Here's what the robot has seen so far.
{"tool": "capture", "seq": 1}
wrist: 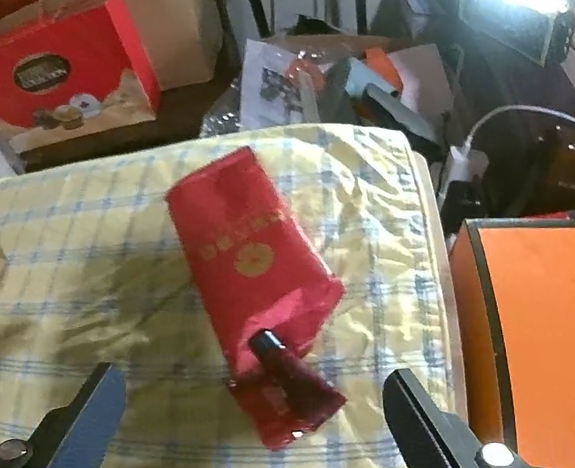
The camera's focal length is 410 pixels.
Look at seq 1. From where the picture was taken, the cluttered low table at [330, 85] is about 24 inches away.
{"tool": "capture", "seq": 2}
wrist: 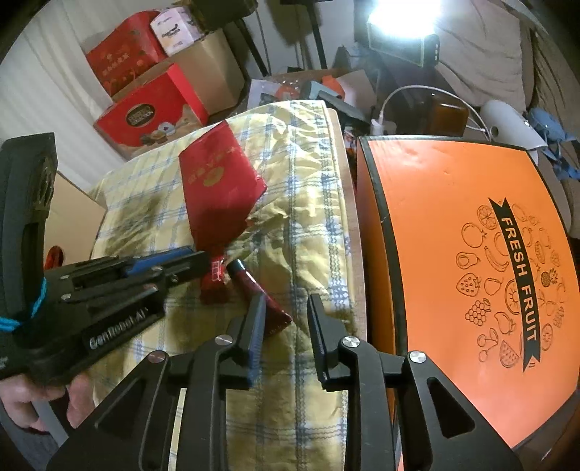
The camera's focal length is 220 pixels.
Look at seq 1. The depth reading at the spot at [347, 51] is 26 inches.
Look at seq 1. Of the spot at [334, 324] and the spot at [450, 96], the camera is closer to the spot at [334, 324].
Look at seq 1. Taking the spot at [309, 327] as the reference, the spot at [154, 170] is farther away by 4 inches.
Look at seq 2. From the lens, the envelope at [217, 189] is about 7 inches away.
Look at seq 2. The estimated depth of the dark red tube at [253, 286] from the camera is 6 inches.
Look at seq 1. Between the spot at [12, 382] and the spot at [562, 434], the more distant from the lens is the spot at [12, 382].
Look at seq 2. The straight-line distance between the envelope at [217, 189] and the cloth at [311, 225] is 3 inches.
